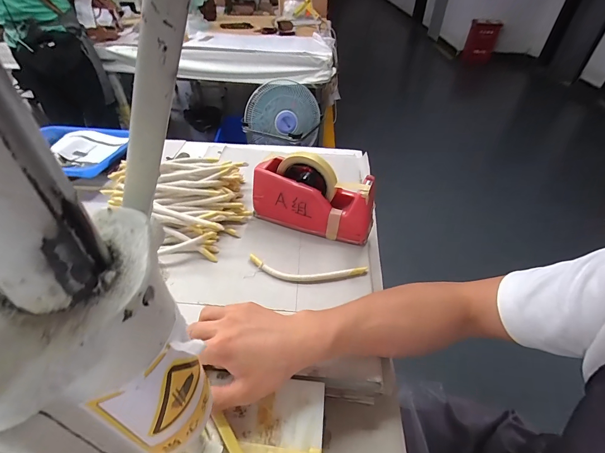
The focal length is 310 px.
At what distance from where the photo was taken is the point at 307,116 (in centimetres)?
165.1

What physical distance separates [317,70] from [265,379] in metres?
1.650

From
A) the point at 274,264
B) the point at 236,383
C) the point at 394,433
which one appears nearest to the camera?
the point at 236,383

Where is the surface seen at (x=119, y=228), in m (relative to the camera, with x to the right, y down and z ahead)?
(-0.079, 0.001, 0.134)

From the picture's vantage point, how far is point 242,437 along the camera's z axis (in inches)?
12.16

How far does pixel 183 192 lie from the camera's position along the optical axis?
51.7cm

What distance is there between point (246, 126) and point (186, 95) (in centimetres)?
132.1

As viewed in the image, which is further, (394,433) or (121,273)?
(394,433)

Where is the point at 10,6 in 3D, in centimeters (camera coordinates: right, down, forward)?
(-115.8, -87.1, 123.4)

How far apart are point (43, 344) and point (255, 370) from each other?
23.3 centimetres

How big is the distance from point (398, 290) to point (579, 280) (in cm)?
17.6

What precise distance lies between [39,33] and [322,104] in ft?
4.408

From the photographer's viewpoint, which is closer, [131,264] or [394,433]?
[131,264]

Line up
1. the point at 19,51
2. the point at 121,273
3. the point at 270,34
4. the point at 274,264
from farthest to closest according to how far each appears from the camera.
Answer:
the point at 270,34
the point at 19,51
the point at 274,264
the point at 121,273

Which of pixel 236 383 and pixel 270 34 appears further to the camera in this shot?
pixel 270 34

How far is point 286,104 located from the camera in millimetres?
1602

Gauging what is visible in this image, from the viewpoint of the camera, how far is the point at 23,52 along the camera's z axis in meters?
1.342

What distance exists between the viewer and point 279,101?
1.594 m

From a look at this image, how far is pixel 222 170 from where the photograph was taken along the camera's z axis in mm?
529

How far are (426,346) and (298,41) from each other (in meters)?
1.874

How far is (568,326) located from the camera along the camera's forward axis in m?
0.290

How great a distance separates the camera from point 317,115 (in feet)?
5.510

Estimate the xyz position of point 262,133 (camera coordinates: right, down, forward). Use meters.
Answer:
(-0.202, -0.474, 1.578)
